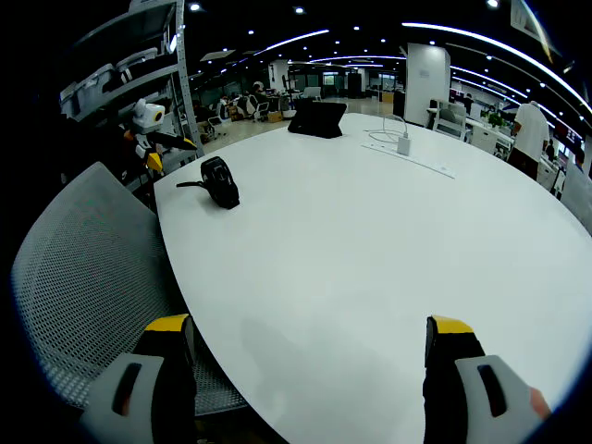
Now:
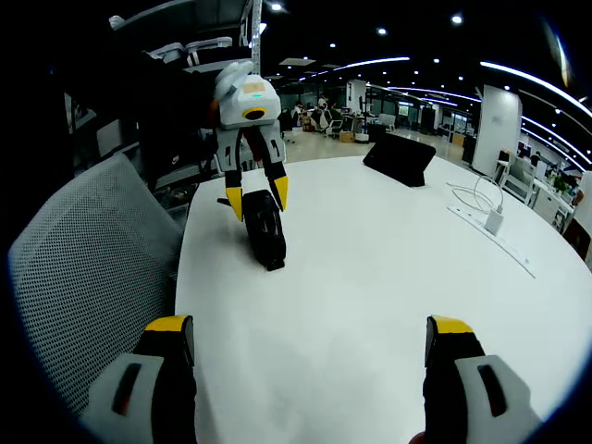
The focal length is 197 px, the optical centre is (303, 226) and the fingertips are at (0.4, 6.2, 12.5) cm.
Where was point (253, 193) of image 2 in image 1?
[209, 160]
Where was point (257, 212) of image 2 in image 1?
[214, 168]
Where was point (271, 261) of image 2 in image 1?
[228, 203]
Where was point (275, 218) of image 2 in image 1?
[226, 170]
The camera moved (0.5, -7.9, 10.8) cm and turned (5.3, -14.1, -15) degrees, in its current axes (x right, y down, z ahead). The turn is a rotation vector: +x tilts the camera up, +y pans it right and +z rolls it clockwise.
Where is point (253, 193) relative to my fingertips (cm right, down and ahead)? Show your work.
In image 1: (209, 160)
Lens distortion: too large to triangulate
Estimated depth ~ 25.9 cm
Right of the camera ~ -6.8 cm
Down from the camera ~ -4.5 cm
From the fingertips = (right, down, depth) - fingertips = (-6.8, -4.5, 25.9) - (0.4, 6.2, 12.5) = (-7.2, -10.7, 13.4) cm
If I closed now, would that point be between the fingertips? no
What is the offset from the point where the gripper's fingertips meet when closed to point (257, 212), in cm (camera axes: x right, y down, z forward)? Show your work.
In image 1: (214, 168)
Lens distortion: too large to triangulate
Estimated depth ~ 24.0 cm
Right of the camera ~ -5.8 cm
Down from the camera ~ -1.8 cm
From the fingertips = (right, down, depth) - fingertips = (-5.8, -1.8, 24.0) - (0.4, 6.2, 12.5) = (-6.2, -8.0, 11.5) cm
If I closed now, would that point be between the fingertips? no
